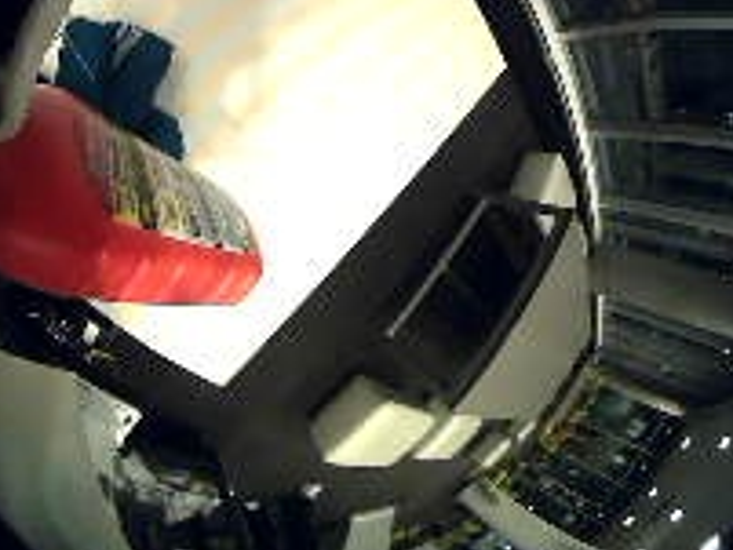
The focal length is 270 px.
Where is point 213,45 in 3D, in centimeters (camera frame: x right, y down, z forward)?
(-21.4, -28.6, 24.6)

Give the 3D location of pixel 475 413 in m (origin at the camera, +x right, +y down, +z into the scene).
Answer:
(0.437, 0.603, 1.093)

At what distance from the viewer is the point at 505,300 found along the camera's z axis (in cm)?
213.5

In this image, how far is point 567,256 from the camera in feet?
3.517

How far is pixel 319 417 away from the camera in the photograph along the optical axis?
1.493 metres

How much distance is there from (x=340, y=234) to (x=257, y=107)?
9.59 inches

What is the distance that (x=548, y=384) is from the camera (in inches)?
67.97

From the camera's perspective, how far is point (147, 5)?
173 mm

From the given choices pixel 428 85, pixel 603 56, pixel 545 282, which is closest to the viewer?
pixel 428 85

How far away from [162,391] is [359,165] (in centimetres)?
131.3

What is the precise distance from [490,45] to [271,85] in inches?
21.30

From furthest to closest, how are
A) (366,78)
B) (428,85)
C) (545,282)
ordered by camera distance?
(545,282) → (428,85) → (366,78)

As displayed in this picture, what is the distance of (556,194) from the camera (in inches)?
57.24

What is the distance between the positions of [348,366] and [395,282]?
1.695 ft

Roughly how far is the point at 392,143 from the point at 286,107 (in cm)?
19.8

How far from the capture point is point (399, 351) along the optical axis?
1227mm

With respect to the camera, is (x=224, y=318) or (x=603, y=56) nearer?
(x=224, y=318)

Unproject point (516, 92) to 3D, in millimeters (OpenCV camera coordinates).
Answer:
(1047, -1169, 1425)

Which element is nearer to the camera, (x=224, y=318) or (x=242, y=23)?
(x=242, y=23)

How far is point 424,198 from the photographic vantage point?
132.8cm

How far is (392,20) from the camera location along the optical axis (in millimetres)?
338

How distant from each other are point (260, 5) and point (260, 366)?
1306 mm

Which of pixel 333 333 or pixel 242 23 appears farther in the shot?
pixel 333 333
